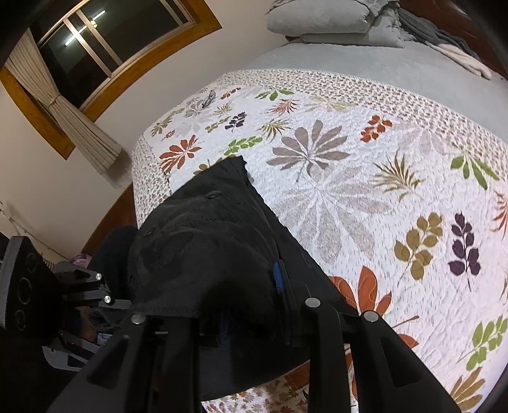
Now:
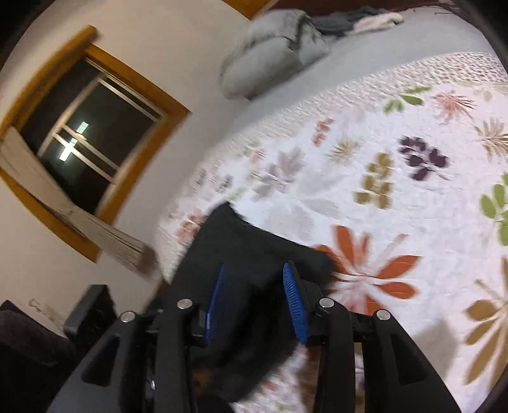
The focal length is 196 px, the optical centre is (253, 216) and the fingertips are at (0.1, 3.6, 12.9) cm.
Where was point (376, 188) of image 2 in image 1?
[418, 251]
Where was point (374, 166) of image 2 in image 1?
[425, 225]
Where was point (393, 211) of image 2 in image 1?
[421, 288]
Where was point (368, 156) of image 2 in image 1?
[424, 207]
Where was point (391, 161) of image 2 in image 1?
[442, 232]
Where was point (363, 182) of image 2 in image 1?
[410, 235]
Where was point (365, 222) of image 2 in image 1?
[394, 282]
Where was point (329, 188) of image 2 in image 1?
[371, 214]
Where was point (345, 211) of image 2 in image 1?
[380, 256]
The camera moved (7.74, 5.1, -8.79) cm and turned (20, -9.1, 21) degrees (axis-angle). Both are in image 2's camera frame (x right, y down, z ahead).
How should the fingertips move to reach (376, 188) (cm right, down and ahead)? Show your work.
Same point in image 1: (418, 251)
Lens distortion: too large to triangulate
Depth ≈ 21.5 cm
Right of the camera ≈ 16.0 cm
Down from the camera ≈ -3.7 cm
From the fingertips = (right, down, depth) - fingertips = (16.0, -3.7, 21.5) - (0.1, 3.6, 12.9) = (15.9, -7.3, 8.6) cm
Between the fingers? no
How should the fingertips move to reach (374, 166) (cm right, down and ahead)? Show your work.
Same point in image 1: (425, 225)
Lens distortion: too large to triangulate
Depth ≈ 23.5 cm
Right of the camera ≈ 17.4 cm
Down from the camera ≈ -7.2 cm
From the fingertips = (right, down, depth) - fingertips = (17.4, -7.2, 23.5) - (0.1, 3.6, 12.9) = (17.3, -10.8, 10.6) cm
Between the fingers? no
